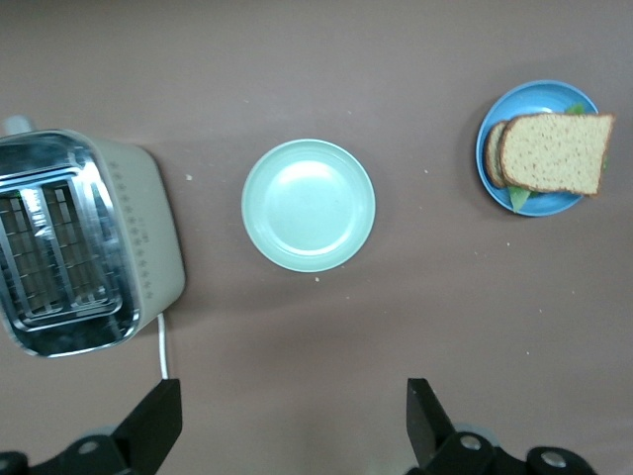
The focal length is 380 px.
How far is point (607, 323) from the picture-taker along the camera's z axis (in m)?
0.637

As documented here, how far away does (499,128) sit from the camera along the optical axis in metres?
0.568

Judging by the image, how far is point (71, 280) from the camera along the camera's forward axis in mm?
423

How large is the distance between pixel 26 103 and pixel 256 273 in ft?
1.390

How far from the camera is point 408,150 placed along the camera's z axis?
58.9 centimetres

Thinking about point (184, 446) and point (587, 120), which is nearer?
point (587, 120)

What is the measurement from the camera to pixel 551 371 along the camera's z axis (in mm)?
647

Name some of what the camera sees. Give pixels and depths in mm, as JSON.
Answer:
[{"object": "plate", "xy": [539, 207], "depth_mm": 592}]

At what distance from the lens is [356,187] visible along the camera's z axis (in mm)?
580

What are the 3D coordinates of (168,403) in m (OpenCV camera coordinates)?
(-0.055, 0.059, 0.138)

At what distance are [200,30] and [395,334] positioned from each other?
0.556 meters

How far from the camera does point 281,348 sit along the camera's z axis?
2.064ft

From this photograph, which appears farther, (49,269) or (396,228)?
(396,228)

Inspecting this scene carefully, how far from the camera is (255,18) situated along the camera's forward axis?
0.556m

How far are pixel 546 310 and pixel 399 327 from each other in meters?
0.247

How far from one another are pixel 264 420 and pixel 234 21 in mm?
631

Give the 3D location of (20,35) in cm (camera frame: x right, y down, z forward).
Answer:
(-43.1, -29.8, 55.0)
